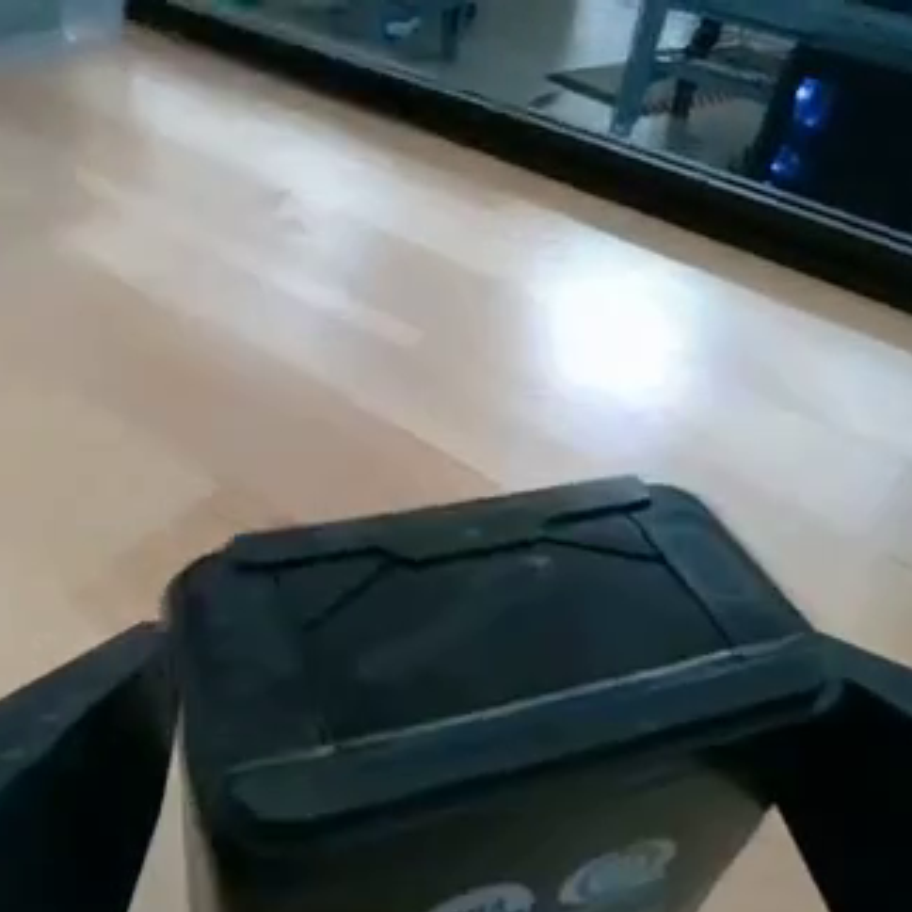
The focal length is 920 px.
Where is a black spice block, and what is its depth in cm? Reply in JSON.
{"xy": [464, 721], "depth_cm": 7.2}
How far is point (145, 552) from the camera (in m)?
0.198
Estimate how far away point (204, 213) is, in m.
0.333
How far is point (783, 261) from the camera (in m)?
0.349
